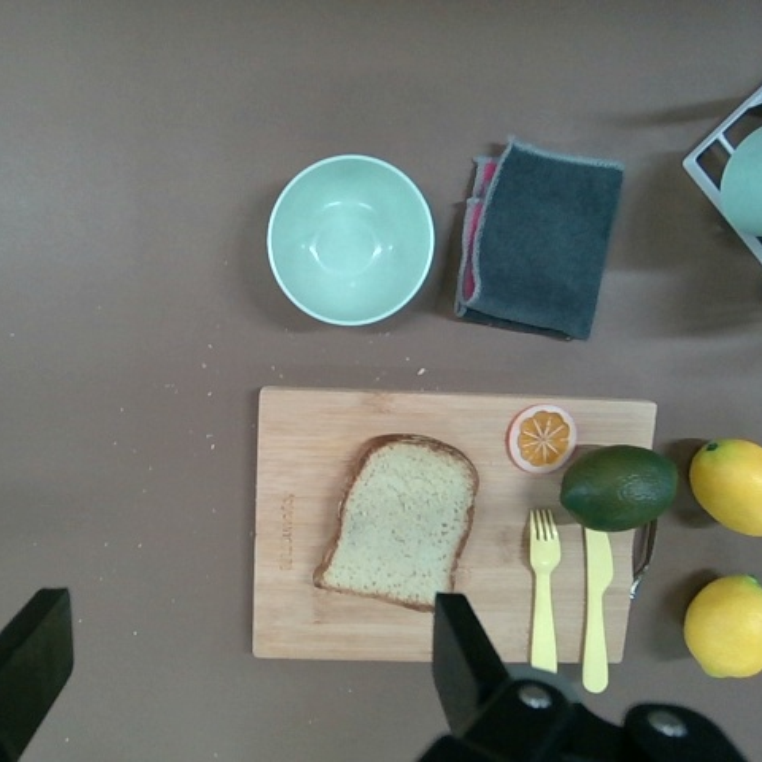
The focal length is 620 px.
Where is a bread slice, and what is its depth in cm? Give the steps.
Pixel: (407, 508)
Edge pixels: (378, 597), (428, 438)
Apparent size = √((428 − 378)² + (597 − 438)²) = 167 px
Physical size ≈ 14.4 cm
Depth = focal length × physical size / apparent size = 620 × 14.4 / 167 = 53.5 cm
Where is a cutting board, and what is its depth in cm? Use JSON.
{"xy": [315, 429], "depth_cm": 50.2}
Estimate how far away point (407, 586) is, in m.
0.52
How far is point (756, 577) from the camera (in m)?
0.54
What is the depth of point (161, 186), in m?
0.48
